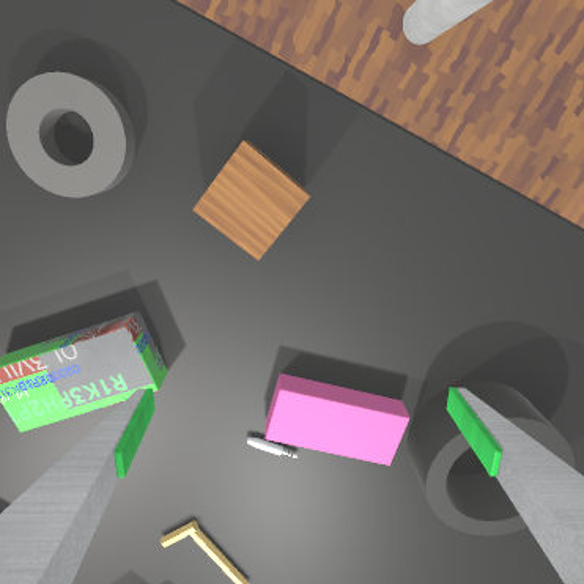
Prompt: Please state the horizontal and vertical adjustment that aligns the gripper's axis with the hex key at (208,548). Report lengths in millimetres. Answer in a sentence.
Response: Depth aside, aligning with the hex key at (208,548) needs a move of 68 millimeters left and 248 millimeters down.

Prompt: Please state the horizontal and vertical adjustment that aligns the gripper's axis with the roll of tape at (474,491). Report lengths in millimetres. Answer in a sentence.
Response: Depth aside, aligning with the roll of tape at (474,491) needs a move of 150 millimeters right and 176 millimeters down.

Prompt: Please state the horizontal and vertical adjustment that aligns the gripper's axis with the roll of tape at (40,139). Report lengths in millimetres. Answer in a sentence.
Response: Depth aside, aligning with the roll of tape at (40,139) needs a move of 148 millimeters left and 88 millimeters up.

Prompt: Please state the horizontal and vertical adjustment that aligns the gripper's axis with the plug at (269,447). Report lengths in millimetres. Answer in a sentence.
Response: Depth aside, aligning with the plug at (269,447) needs a move of 13 millimeters left and 143 millimeters down.

